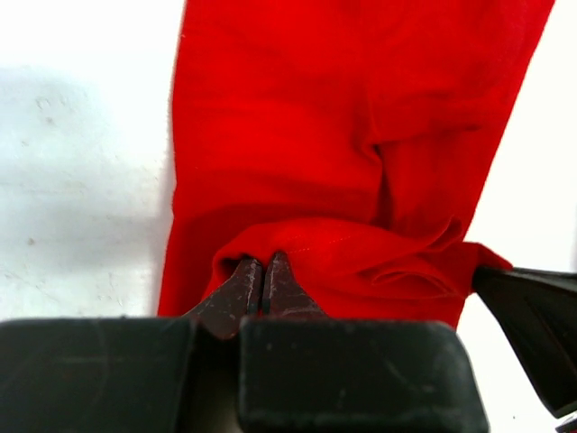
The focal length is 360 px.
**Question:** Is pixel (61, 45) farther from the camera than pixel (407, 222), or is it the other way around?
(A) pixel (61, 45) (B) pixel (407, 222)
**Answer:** B

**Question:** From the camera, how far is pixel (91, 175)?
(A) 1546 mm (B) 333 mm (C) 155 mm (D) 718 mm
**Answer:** C

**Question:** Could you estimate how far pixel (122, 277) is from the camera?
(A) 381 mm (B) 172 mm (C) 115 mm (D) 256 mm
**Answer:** B

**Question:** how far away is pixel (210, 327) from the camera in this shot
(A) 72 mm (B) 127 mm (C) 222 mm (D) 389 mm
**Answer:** A

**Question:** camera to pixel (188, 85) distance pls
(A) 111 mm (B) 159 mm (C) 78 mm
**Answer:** B

